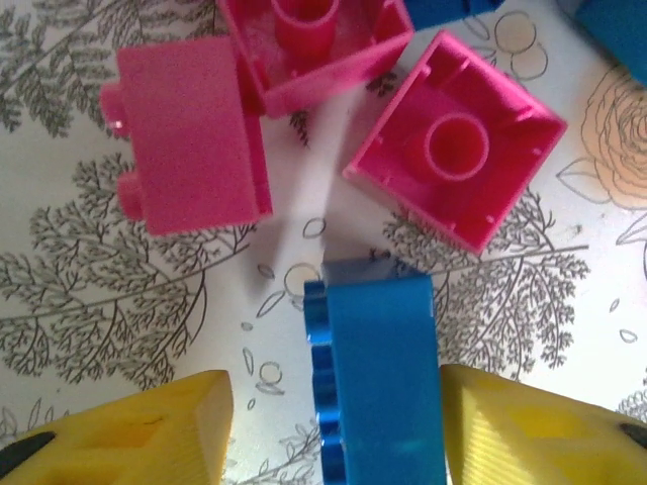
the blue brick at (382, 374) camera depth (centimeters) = 6.9
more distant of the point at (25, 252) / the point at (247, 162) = point at (25, 252)
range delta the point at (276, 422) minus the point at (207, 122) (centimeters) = 3.6
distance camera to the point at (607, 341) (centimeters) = 10.6
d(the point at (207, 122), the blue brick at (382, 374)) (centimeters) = 5.3
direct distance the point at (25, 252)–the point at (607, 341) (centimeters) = 15.2
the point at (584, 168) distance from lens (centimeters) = 10.1
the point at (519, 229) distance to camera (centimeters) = 10.2
